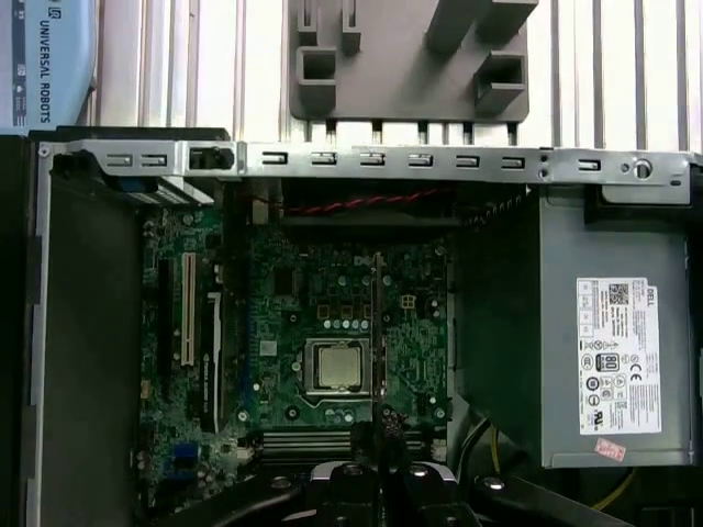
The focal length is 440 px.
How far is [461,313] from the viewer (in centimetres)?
34.8

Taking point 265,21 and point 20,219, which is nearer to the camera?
point 20,219

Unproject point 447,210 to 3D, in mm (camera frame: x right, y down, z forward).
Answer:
(48, -29, 215)

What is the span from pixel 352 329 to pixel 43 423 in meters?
0.208

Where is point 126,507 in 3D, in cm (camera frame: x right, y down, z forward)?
(-16.3, 17.4, 31.4)

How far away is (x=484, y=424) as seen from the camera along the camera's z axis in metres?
0.343

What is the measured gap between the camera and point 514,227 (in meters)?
0.248

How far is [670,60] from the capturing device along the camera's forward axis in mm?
392

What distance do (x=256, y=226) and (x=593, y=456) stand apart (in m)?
0.271

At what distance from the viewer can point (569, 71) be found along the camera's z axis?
386 millimetres

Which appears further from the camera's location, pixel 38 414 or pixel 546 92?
pixel 546 92

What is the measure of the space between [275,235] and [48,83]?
0.206 metres

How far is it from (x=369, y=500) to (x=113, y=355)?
263 mm

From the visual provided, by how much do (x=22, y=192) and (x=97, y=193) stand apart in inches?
3.67

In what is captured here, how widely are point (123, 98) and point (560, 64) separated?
38.2 centimetres

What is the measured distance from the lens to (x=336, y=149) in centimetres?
19.8

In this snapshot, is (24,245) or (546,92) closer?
(24,245)

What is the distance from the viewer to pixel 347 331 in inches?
13.77

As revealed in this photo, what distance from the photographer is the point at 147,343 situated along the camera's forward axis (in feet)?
1.121

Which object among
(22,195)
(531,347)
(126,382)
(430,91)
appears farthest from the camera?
(430,91)

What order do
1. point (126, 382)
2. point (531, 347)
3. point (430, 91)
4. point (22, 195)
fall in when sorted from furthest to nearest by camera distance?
point (430, 91) → point (126, 382) → point (531, 347) → point (22, 195)

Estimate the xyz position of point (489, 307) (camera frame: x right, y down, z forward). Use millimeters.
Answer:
(92, 25, 287)

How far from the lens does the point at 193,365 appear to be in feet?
1.105
